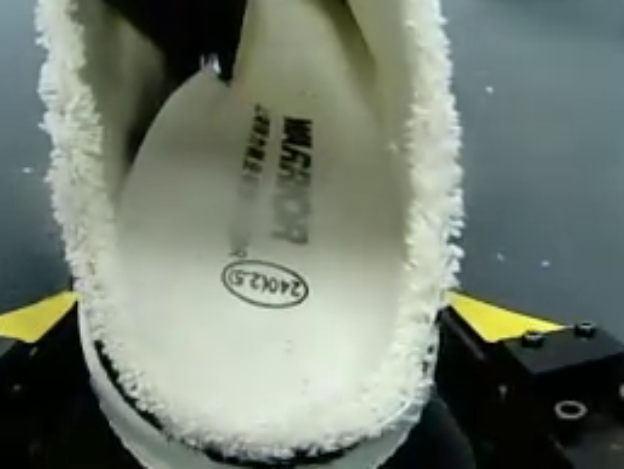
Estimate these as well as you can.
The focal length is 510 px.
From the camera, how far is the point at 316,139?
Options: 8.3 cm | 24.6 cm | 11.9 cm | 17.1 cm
11.9 cm
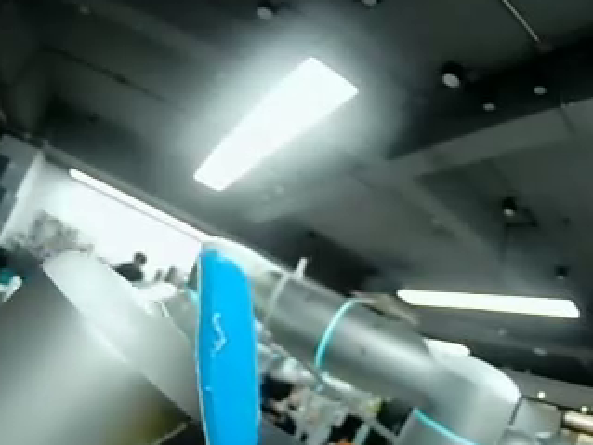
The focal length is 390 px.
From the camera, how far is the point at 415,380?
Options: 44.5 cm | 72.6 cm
44.5 cm
